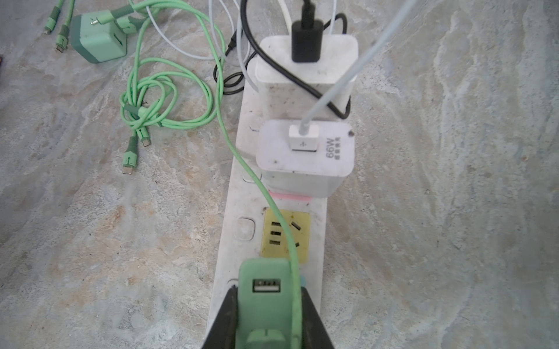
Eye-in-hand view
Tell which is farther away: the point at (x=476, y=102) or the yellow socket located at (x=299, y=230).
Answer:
the point at (x=476, y=102)
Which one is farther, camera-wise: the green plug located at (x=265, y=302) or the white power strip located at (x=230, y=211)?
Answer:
the white power strip
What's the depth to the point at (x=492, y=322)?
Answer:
14.7 centimeters
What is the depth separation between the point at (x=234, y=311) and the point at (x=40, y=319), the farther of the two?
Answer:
10.7 centimeters
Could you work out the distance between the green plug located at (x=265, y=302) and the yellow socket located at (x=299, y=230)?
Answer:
7.2 centimeters
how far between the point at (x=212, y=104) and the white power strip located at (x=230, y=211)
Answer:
11.8 centimeters
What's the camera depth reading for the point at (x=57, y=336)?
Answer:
17.9 centimeters
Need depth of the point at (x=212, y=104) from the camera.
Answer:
20.9 centimeters
